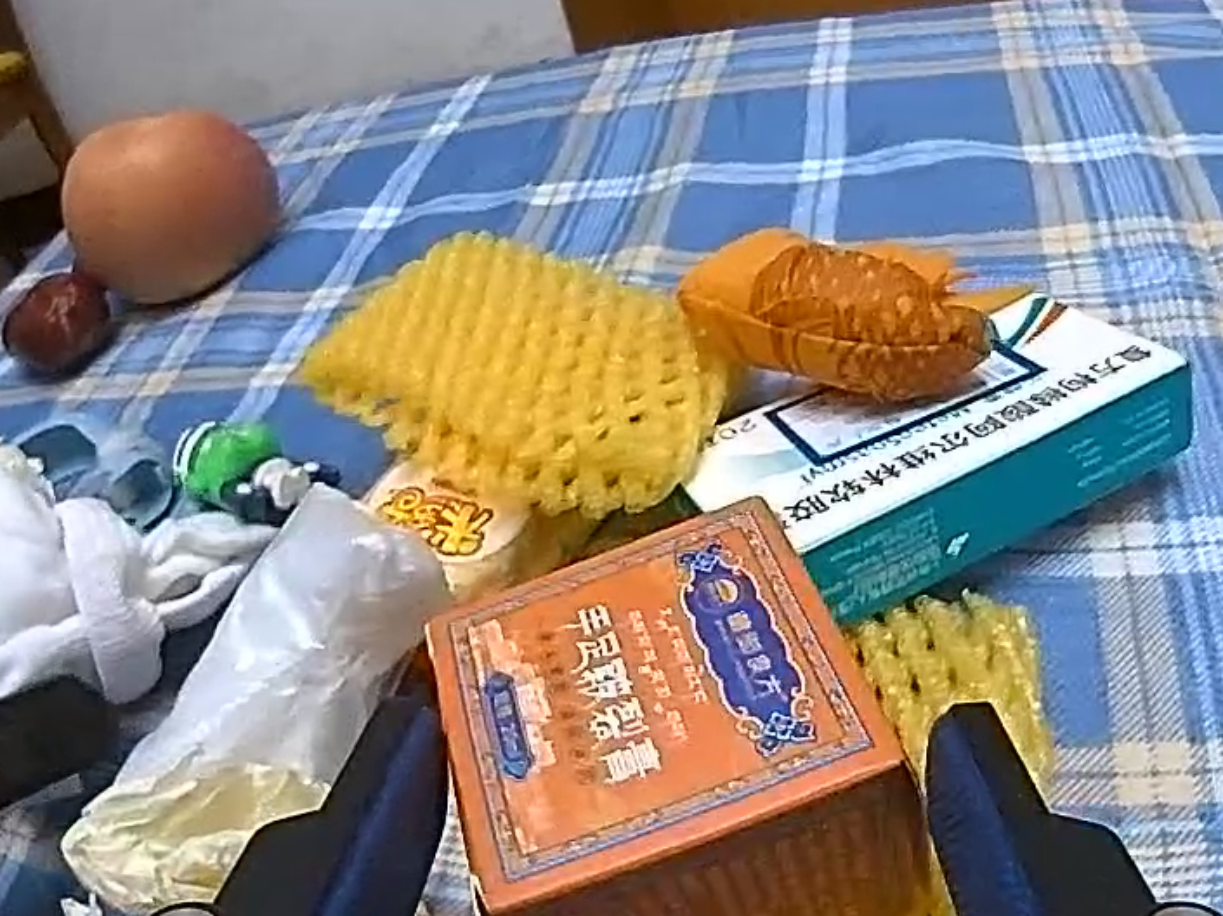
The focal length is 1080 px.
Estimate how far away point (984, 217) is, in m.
0.272
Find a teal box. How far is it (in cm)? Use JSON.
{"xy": [889, 502], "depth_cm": 16.6}
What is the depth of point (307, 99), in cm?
170.0
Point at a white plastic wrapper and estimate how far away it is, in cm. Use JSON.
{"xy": [320, 627], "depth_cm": 15.7}
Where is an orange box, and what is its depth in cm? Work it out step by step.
Pixel: (677, 767)
Edges: (467, 841), (873, 694)
Size in the image = sqrt((873 - 467)^2 + (841 - 694)^2) = 432 px
Physical size: about 4.5 cm
Distance from the camera = focal length * physical size / size in the image = 1080 * 4.5 / 432 = 11.2 cm
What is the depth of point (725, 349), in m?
0.201
